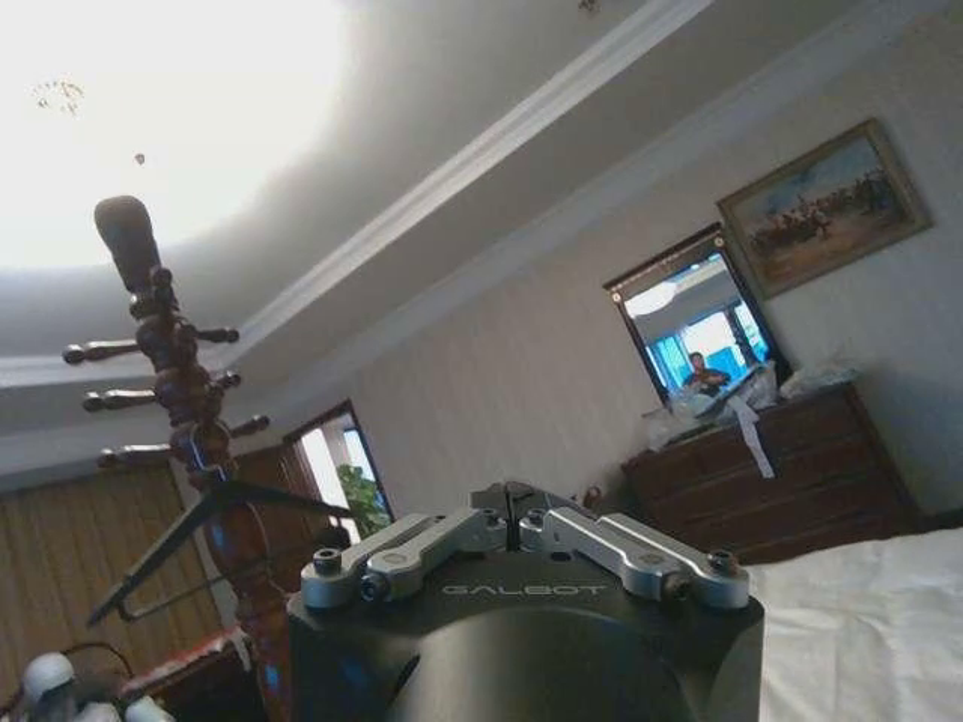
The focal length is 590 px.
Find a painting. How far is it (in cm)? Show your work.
Position in the image: (844, 202)
Opposite edges: (798, 160), (849, 263)
Apparent span = √((849 − 798)² + (263 − 160)²) = 115 px
True span ≈ 60.1 cm
Depth = focal length × true span / apparent span = 590 × 60.1 / 115 = 308.3 cm
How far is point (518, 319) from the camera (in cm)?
404.1
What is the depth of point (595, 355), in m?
3.770
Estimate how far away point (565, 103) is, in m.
2.706
